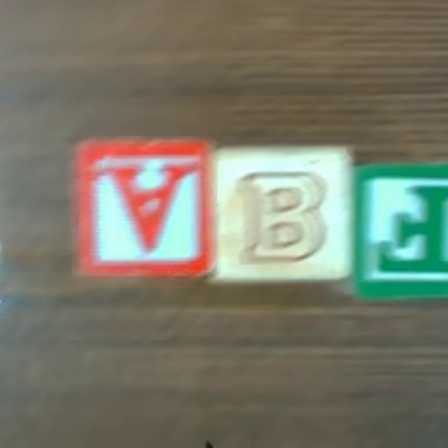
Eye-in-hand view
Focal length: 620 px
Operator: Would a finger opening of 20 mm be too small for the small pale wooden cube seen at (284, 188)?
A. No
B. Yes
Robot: B
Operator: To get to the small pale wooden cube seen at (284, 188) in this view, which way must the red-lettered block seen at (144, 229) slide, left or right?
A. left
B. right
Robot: B
